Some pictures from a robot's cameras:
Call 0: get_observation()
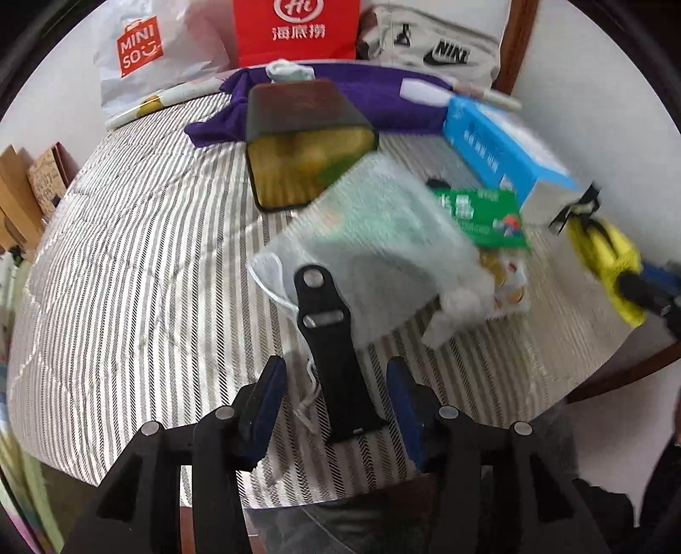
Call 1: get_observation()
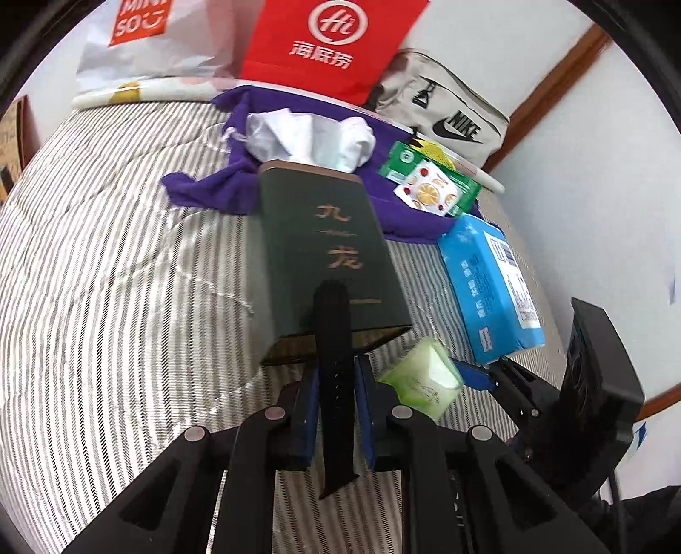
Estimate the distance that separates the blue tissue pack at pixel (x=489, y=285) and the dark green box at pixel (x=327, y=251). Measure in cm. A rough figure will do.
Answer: 18
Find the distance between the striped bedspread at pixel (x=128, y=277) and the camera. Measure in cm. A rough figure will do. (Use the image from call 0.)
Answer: 14
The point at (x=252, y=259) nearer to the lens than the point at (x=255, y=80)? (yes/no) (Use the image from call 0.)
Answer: yes
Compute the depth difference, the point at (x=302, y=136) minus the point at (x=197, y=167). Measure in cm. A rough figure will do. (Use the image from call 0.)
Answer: -8
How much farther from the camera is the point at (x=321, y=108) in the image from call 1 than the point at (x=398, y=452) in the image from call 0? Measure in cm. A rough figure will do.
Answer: 18
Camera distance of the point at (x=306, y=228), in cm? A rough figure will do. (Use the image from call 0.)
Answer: 14
